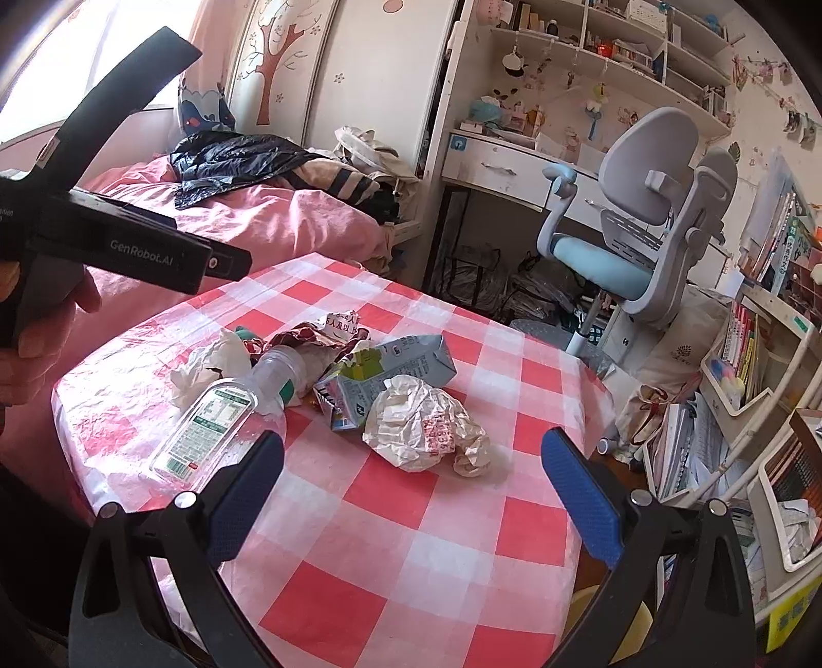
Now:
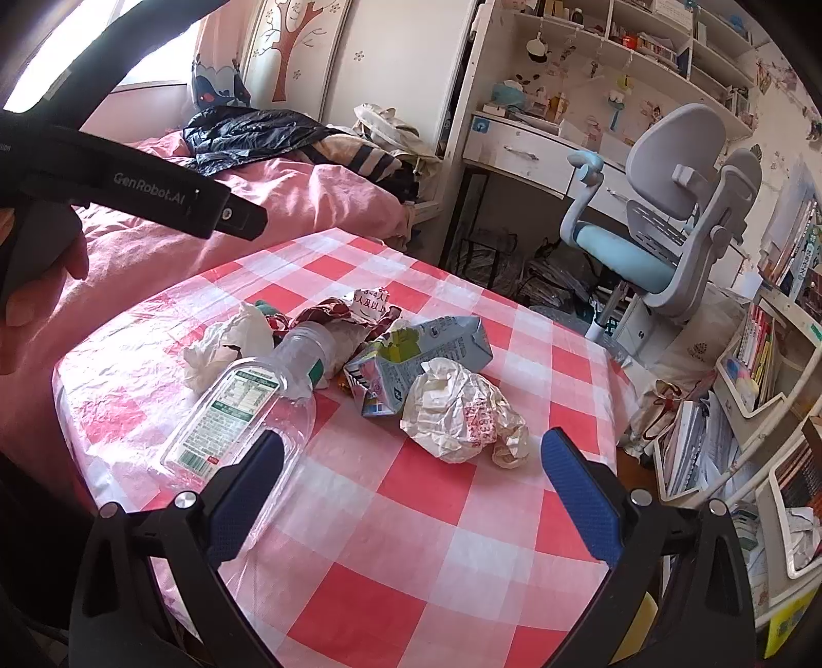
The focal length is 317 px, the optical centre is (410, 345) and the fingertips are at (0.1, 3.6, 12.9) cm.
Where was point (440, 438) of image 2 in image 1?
[399, 449]
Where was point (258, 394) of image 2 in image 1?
[232, 410]
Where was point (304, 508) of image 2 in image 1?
[278, 511]
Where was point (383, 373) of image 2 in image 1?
[345, 390]
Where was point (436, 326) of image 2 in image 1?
[398, 345]
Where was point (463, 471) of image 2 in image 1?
[424, 480]
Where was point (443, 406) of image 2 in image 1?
[403, 420]
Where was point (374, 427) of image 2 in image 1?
[342, 440]
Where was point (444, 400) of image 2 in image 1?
[403, 413]
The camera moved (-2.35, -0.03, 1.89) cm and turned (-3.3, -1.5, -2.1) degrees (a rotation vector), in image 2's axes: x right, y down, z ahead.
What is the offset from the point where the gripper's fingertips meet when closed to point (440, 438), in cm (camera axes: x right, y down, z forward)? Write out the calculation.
Same point in image 1: (399, 449)
Lens distortion: small
Corrected for the turn = (399, 449) rotated by (3.3, 1.5, 2.1) degrees = (404, 429)
Disparity in x = 404 - 440 = -36 px
Pixels from centre = 404 - 410 = -6 px
Depth = (focal length * move right - pixels from centre * move ahead) / disparity = (317 * (-2.35) - (-6) * 1.89) / (-36) = (-744.95 - (-11.34)) / (-36) = -733.61 / (-36) = 20.4 cm
Right of the camera ≈ 2.0 cm
Down from the camera ≈ 6.2 cm
From the fingertips = (right, down, depth) - fingertips = (2.0, 6.2, 20.4) - (0.1, 3.6, 12.9) = (1.9, 2.6, 7.5) cm
Would the fingertips close on that exact spot? no
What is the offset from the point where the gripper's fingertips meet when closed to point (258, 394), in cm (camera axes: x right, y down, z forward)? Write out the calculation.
Same point in image 1: (232, 410)
Lens distortion: too large to triangulate
Depth ≈ 15.2 cm
Right of the camera ≈ -8.0 cm
Down from the camera ≈ 2.6 cm
From the fingertips = (right, down, depth) - fingertips = (-8.0, 2.6, 15.2) - (0.1, 3.6, 12.9) = (-8.1, -1.0, 2.3) cm
Would the fingertips close on that exact spot? no
